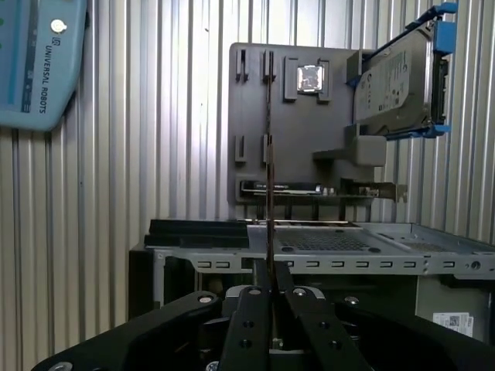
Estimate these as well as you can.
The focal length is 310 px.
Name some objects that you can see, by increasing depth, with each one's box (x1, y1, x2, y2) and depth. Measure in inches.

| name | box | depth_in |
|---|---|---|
| gray plastic holder board | [155, 222, 495, 280] | 11.4 |
| silver CPU chip | [297, 65, 323, 93] | 15.9 |
| gray plastic holder board | [227, 43, 374, 205] | 16.3 |

